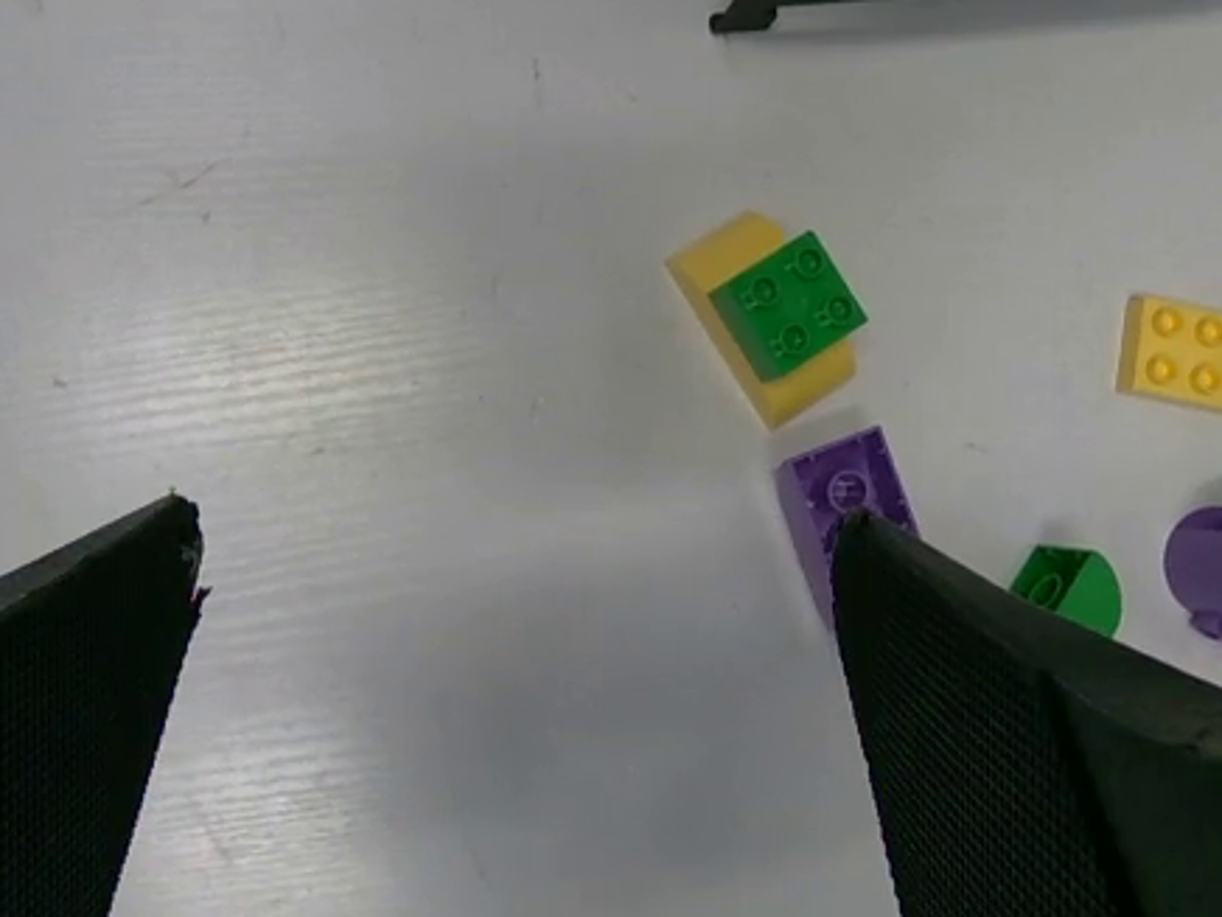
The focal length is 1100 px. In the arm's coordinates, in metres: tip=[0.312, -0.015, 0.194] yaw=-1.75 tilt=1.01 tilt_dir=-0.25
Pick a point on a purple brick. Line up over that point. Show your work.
Purple brick: pixel (842, 480)
Where the gripper would land: (466, 523)
Gap right in the picture ≈ 0.111 m
Gap up in the picture ≈ 0.015 m
Picture right, in the arm's axes = (cos(yaw), sin(yaw)) = (cos(-1.75), sin(-1.75)) = (-0.178, -0.984)
Picture up, in the arm's axes = (-sin(yaw), cos(yaw)) = (0.984, -0.178)
Move = gap right · picture right + gap up · picture up = 0.111 · (-0.178, -0.984) + 0.015 · (0.984, -0.178) = (-0.005, -0.112) m
Target = tip + move = (0.312, -0.015) + (-0.005, -0.112) = (0.307, -0.127) m
Distance to move = √((-0.005)² + (-0.112)²) = 0.112 m
Lined up to begin with (within 0.02 m)? 0.112 ≥ 0.02, so no
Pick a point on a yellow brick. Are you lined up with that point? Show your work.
Yellow brick: pixel (1189, 354)
Where the gripper would land: (466, 523)
Gap right in the picture ≈ 0.236 m
Gap up in the picture ≈ 0.059 m
Picture right, in the arm's axes = (cos(yaw), sin(yaw)) = (cos(-1.75), sin(-1.75)) = (-0.178, -0.984)
Picture up, in the arm's axes = (-sin(yaw), cos(yaw)) = (0.984, -0.178)
Move = gap right · picture right + gap up · picture up = 0.236 · (-0.178, -0.984) + 0.059 · (0.984, -0.178) = (0.016, -0.243) m
Target = tip + move = (0.312, -0.015) + (0.016, -0.243) = (0.328, -0.258) m
Distance to move = √(0.016² + (-0.243)²) = 0.244 m
Lined up (within 0.02 m)? 0.244 ≥ 0.02, so no
